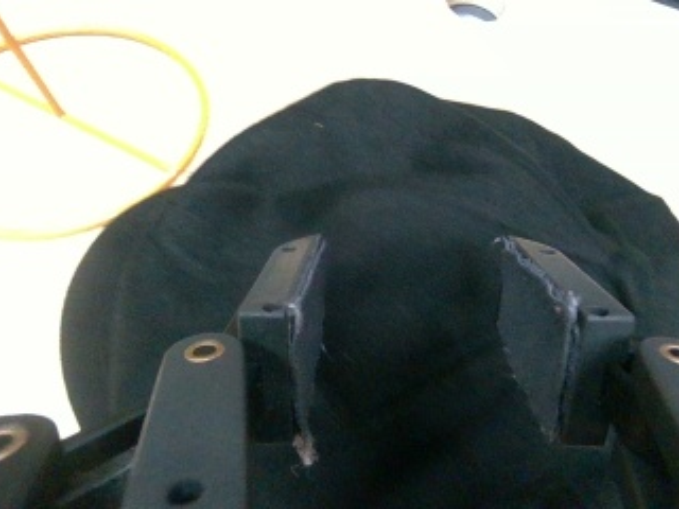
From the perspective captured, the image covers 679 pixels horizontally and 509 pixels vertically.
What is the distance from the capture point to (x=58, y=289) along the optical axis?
226 mm

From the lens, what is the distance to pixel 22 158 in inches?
10.29

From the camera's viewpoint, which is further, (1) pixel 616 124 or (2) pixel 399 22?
(2) pixel 399 22

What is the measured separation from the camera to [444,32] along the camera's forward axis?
33.0 centimetres

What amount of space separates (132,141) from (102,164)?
0.02 meters

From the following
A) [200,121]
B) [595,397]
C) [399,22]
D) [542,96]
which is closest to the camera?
[595,397]

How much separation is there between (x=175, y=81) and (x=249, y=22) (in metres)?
0.07

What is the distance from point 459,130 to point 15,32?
0.29m

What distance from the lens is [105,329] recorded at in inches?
7.49

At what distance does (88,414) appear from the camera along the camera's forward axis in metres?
0.18

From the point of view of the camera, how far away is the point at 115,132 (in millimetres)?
273

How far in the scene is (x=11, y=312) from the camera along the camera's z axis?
0.22 metres

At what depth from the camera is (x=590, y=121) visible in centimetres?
29.5

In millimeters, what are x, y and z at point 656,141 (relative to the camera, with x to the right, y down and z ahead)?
(209, -75, 290)

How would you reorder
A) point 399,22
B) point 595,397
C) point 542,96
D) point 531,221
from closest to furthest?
1. point 595,397
2. point 531,221
3. point 542,96
4. point 399,22

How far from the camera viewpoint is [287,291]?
8.2cm

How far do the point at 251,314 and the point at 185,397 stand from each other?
18mm

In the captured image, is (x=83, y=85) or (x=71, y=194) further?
(x=83, y=85)

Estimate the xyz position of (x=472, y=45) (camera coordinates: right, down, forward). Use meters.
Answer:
(0.095, -0.150, 0.325)

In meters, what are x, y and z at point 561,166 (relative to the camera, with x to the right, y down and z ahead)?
(0.122, -0.049, 0.247)

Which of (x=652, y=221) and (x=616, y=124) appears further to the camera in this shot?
(x=616, y=124)

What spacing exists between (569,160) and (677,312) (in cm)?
9.6

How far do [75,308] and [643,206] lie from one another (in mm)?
280
